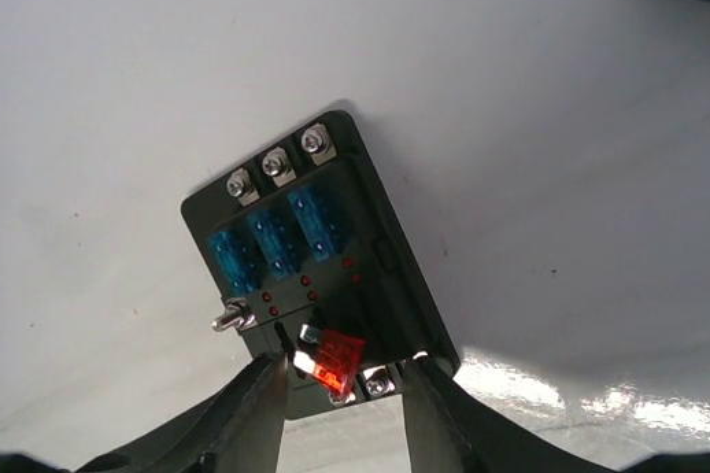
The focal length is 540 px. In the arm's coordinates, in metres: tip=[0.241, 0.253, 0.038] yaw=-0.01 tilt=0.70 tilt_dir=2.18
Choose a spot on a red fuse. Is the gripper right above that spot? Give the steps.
Red fuse: at (340, 353)
Where the gripper would land: (343, 358)
Gap right in the image ≈ -0.001 m
Gap up in the image ≈ 0.002 m
Image right, in the arm's axes = (cos(yaw), sin(yaw)) = (cos(-0.01), sin(-0.01)) = (1.000, -0.010)
Image up, in the arm's axes = (-sin(yaw), cos(yaw)) = (0.010, 1.000)
Move = gap right × image right + gap up × image up = -0.001 × (1.000, -0.010) + 0.002 × (0.010, 1.000) = (-0.001, 0.002) m
Target = tip + move = (0.241, 0.253) + (-0.001, 0.002) = (0.240, 0.255) m
Distance to move = √((-0.001)² + 0.002²) = 0.002 m
Lined up (within 0.02 m)? 0.002 < 0.02, so yes
